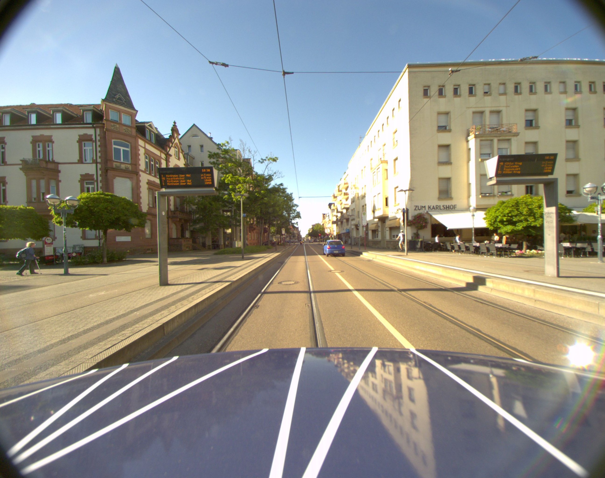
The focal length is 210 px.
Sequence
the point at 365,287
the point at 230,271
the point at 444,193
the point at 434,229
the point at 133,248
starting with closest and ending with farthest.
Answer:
the point at 365,287
the point at 230,271
the point at 444,193
the point at 133,248
the point at 434,229

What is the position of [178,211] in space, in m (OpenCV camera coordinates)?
(-17.29, -4.10, 29.45)

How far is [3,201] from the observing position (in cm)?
2202

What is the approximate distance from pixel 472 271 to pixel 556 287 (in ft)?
9.25

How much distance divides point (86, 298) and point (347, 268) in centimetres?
1020

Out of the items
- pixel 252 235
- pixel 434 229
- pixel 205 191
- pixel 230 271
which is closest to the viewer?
pixel 205 191

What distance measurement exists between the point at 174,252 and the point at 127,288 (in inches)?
898

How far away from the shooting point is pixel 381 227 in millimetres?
29477

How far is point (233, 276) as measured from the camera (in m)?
8.11

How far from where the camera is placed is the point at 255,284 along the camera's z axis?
8.18m

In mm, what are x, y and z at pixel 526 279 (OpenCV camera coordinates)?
(6840, 1165, 6527)

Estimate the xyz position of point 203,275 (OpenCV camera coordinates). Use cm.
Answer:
(-423, 143, 893)

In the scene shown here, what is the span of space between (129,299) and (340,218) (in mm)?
61744

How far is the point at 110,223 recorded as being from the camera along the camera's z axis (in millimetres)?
15485

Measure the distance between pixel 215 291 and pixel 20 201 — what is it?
3157 centimetres

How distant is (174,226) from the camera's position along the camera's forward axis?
99.8 feet

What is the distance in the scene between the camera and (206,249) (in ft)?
107

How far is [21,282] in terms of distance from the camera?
9.19 m

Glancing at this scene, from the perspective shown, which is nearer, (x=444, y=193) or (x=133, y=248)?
(x=444, y=193)

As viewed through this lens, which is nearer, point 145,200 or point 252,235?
point 145,200

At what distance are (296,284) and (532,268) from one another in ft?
32.6

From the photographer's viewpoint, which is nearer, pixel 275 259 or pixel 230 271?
pixel 230 271

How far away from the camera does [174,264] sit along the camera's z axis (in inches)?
596
